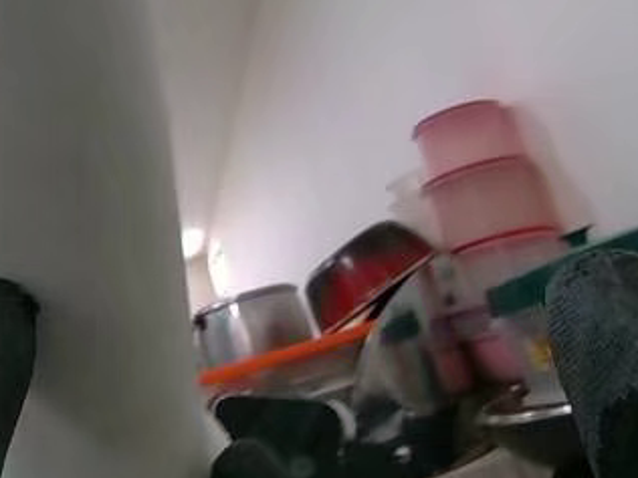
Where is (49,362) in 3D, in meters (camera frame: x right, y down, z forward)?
(-0.034, 0.016, 0.101)

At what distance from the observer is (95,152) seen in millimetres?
93

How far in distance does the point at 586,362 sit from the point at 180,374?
0.183 ft

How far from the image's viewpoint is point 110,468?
0.12 metres

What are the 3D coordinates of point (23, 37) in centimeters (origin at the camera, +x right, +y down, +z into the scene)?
(-3.1, -2.1, 8.3)

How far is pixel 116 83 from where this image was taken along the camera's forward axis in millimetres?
92

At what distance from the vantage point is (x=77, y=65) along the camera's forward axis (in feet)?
0.29

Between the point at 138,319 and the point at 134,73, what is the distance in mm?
32

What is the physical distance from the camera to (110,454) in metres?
0.11

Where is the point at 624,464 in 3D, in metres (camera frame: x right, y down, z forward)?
(0.029, 0.022, 0.083)

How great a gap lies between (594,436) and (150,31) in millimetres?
67

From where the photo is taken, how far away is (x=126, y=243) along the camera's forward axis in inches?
3.90

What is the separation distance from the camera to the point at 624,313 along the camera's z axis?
8.5 centimetres

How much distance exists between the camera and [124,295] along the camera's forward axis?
10.1 cm

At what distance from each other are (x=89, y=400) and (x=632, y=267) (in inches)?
2.67

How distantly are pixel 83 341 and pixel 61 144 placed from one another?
26 mm

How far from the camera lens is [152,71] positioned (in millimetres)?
98
